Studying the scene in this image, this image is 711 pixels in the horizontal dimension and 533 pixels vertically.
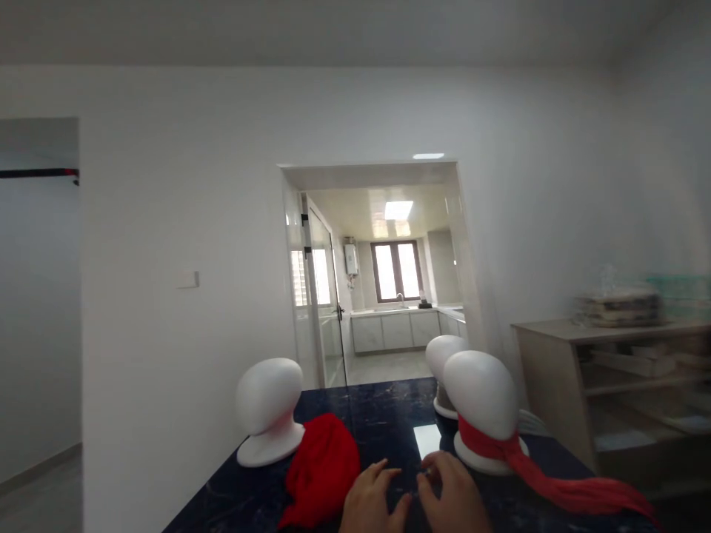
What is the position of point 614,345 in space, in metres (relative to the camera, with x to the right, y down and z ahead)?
(1.174, 0.475, 0.853)

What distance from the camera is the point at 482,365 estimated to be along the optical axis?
1.614ft

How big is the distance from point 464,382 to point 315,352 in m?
0.972

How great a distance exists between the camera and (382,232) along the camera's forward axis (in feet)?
13.370

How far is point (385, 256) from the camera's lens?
463.2 cm

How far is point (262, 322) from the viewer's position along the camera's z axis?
1049 millimetres

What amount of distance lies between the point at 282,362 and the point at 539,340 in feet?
3.108

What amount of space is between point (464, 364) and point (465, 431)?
19.6 cm

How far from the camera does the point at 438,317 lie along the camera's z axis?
12.167 ft

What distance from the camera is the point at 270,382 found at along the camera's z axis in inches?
25.89

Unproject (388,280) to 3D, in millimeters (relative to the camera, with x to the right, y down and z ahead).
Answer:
(714, 381, 4871)

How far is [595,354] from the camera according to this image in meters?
0.834

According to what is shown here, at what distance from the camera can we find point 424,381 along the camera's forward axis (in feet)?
3.046

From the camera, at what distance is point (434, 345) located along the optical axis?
0.722m

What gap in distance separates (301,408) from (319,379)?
1.307 feet

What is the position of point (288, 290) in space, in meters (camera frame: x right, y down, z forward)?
(-0.281, 0.139, 1.070)

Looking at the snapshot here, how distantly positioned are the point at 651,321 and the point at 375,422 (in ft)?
3.571
